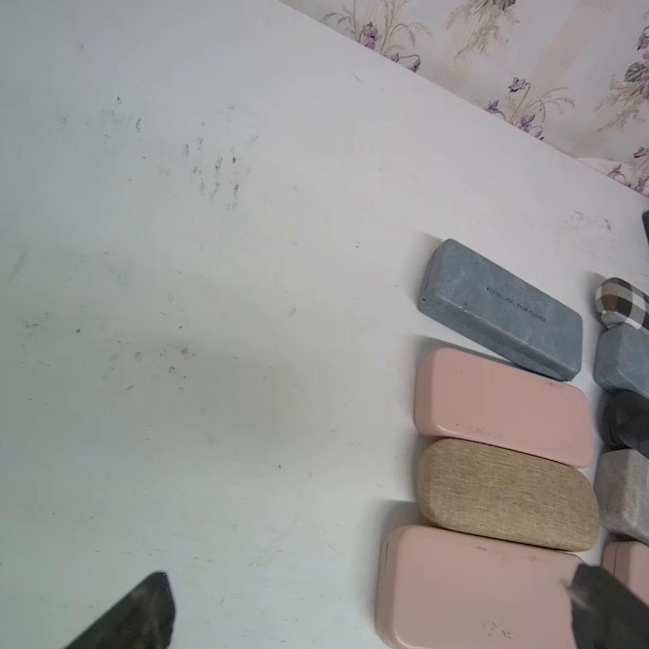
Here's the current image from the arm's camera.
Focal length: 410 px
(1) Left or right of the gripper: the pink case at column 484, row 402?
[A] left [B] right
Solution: [B]
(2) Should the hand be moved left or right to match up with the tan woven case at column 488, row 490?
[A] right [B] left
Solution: [A]
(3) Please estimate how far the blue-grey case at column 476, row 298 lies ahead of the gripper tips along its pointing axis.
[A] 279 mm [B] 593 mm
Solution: [A]
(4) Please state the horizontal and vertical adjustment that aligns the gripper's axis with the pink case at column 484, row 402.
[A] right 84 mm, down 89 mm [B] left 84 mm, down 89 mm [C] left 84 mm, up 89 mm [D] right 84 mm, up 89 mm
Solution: [A]
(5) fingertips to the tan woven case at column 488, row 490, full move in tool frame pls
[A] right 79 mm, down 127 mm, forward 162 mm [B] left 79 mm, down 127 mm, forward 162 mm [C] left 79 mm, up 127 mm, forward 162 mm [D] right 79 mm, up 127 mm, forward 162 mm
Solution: [A]
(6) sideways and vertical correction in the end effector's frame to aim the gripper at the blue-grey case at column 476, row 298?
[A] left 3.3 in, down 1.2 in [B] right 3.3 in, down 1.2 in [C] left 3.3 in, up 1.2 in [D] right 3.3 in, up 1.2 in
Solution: [B]
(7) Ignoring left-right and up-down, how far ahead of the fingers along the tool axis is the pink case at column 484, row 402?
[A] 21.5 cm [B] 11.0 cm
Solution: [A]
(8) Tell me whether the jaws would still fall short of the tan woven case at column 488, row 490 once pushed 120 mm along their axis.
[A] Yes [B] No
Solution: [A]
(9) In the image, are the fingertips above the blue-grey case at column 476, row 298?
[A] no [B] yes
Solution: [A]
